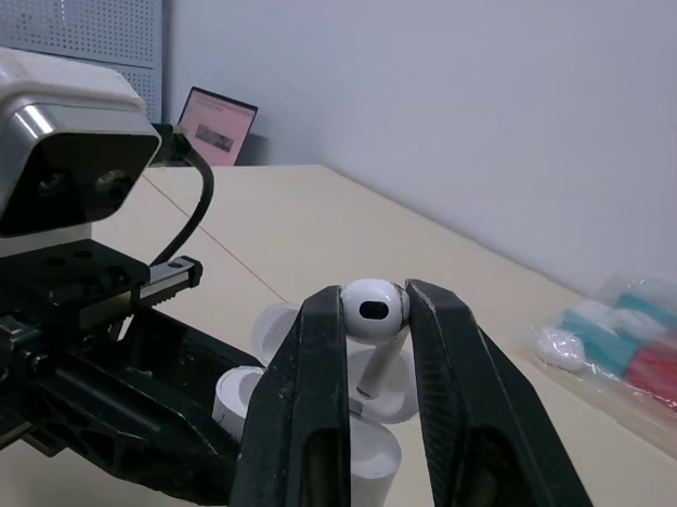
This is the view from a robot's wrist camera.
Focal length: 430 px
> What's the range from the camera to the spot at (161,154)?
14.6 cm
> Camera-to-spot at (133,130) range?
12.0 cm
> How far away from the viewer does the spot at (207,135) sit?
107.2 cm
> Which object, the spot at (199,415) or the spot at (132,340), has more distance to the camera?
The spot at (132,340)
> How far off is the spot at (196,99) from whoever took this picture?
111.7 cm
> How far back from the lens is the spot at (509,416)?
6.0 cm
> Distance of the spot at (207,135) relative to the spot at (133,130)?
102.5 cm
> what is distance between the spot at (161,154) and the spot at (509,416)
13.4 cm
